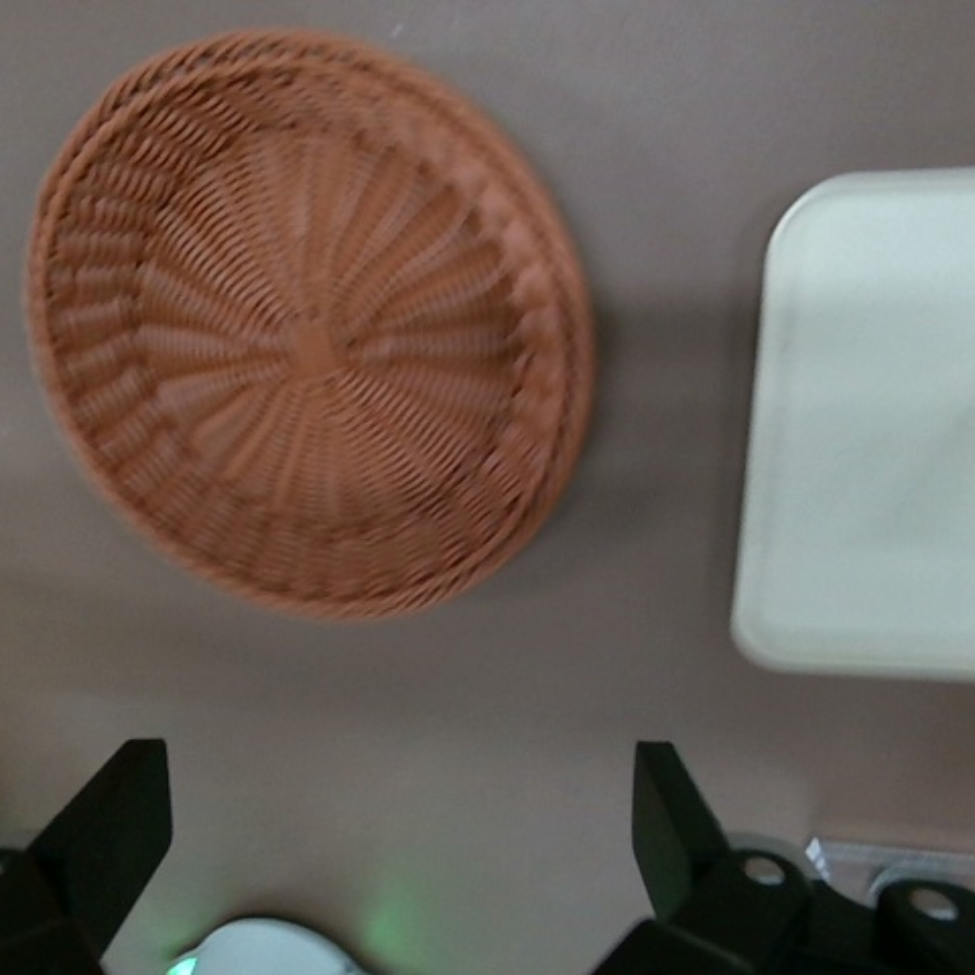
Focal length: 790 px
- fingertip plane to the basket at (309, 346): 284 mm.
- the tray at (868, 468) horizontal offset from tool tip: 226 mm to the right.
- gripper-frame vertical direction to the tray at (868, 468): Up.
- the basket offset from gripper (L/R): 72 mm to the left.
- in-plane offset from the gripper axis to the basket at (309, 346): 72 mm to the left; 89 mm up.
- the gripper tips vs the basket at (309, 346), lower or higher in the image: Lower.
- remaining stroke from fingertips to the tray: 259 mm.
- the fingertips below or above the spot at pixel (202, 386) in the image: Below.
